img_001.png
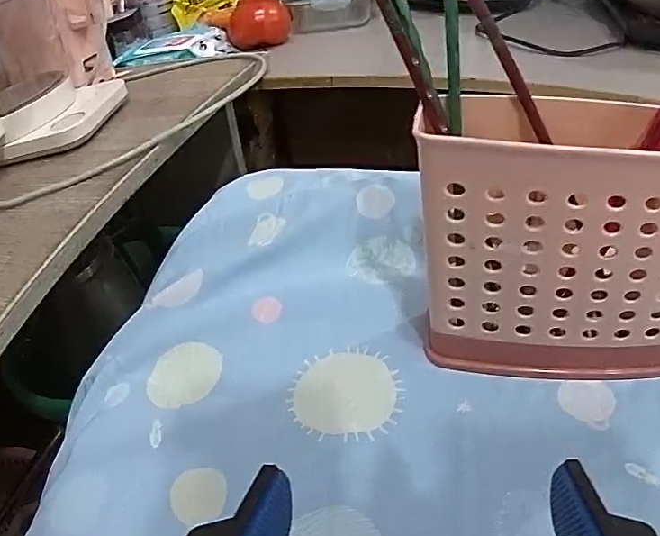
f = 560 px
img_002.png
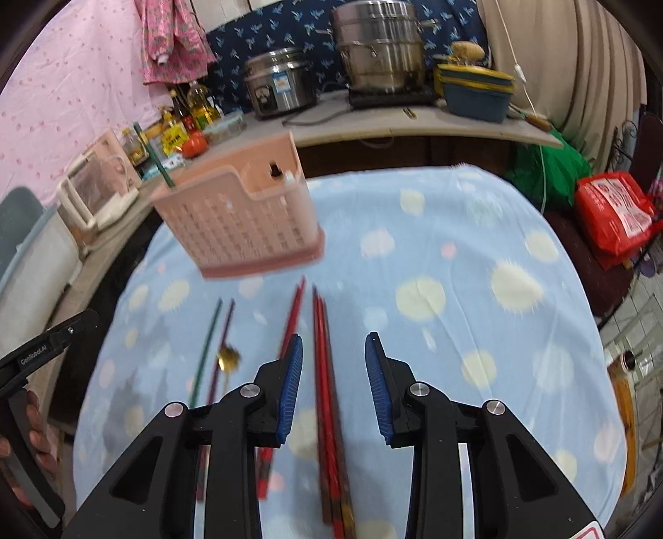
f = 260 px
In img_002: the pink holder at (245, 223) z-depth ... 26.6 cm.
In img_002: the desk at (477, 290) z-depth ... 23.2 cm.
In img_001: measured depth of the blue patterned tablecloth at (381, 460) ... 27.5 cm.
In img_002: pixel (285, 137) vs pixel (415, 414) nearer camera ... Pixel (415, 414).
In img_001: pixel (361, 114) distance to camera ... 78.4 cm.
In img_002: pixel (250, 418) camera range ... 6.9 cm.
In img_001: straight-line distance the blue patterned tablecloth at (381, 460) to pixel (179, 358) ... 15.4 cm.
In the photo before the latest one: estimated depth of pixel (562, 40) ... 70.4 cm.
